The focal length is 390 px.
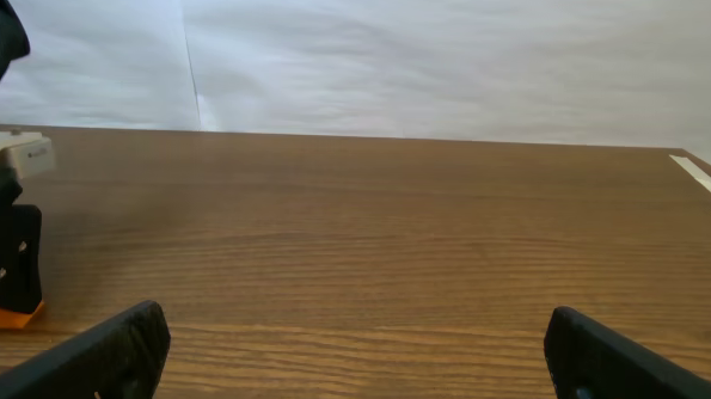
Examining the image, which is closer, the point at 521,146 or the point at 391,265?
the point at 391,265

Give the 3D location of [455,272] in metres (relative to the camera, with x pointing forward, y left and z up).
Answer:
(0.372, -0.096, -0.070)

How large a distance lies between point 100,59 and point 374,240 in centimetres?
49.4

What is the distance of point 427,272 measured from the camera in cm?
37.0

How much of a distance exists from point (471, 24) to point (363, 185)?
11.04 inches

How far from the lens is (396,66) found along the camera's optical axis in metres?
0.58

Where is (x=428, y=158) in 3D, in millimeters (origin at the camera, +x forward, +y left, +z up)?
(583, -108, 61)

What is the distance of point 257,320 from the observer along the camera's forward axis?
1.027 feet

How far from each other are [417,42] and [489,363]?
447 mm

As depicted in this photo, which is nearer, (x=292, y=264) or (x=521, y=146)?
(x=292, y=264)

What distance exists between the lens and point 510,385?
274mm

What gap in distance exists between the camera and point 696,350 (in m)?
0.30

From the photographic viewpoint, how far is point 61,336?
29.2 cm

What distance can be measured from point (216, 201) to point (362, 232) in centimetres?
17.9

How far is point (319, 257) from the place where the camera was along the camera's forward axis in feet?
1.26

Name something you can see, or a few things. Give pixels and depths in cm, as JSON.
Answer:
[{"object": "white wall", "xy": [454, 59], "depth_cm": 58.0}]

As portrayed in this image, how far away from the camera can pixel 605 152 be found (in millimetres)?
633

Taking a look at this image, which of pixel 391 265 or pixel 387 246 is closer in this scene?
pixel 391 265
